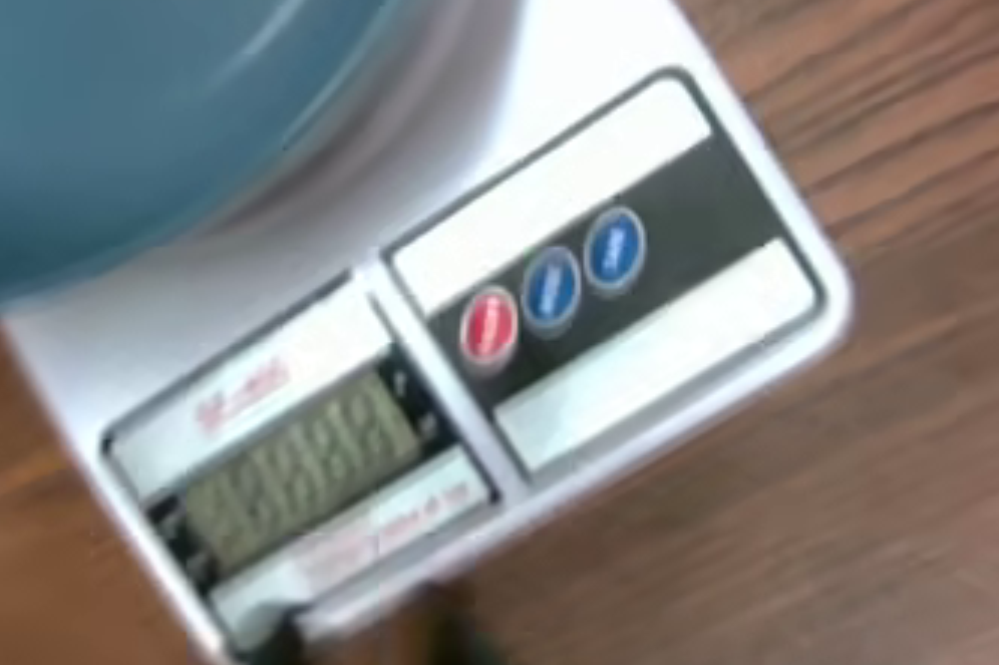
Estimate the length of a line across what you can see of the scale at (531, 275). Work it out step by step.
True size: about 15.1 cm
Opposite edges: (77, 456), (700, 40)
Size in pixels = sqrt((700 - 77)^2 + (456 - 40)^2) = 749 px
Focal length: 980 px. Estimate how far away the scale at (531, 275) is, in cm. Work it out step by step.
Distance = focal length * true size / size in pixels = 980 * 15.1 / 749 = 19.8 cm
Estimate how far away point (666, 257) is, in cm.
18.7
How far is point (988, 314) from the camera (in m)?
0.192
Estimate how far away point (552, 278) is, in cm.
19.0
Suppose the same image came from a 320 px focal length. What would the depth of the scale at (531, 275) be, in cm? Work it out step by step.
Distance = focal length * true size / size in pixels = 320 * 15.1 / 749 = 6.5 cm
